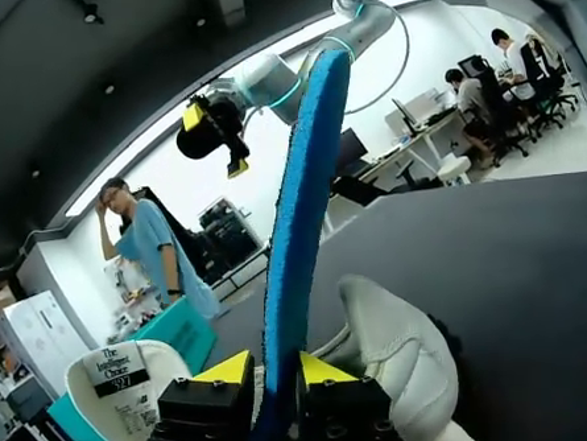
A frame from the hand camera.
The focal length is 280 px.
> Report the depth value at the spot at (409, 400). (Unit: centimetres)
about 9 cm
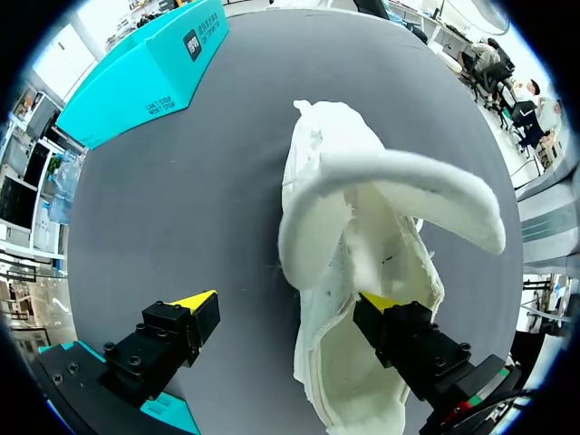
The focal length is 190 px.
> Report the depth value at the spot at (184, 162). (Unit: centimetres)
about 20 cm
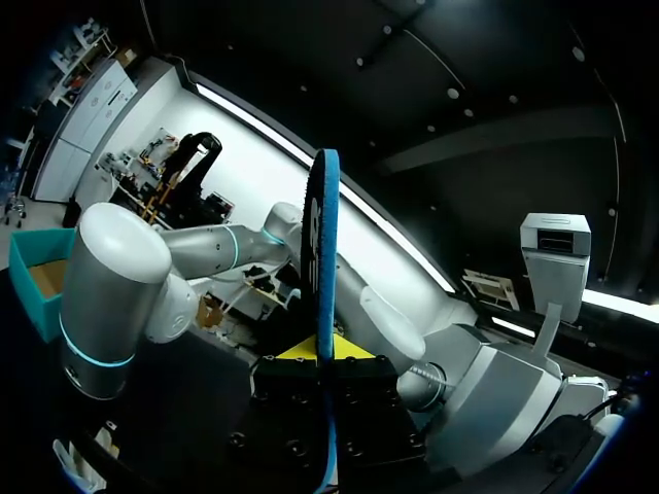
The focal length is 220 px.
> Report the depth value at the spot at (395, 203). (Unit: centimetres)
about 331 cm
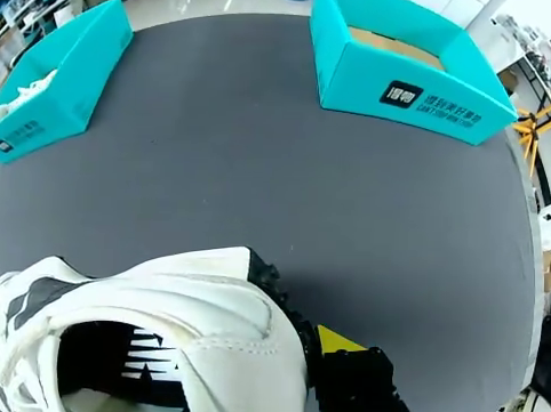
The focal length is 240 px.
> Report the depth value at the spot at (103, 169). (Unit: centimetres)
about 31 cm
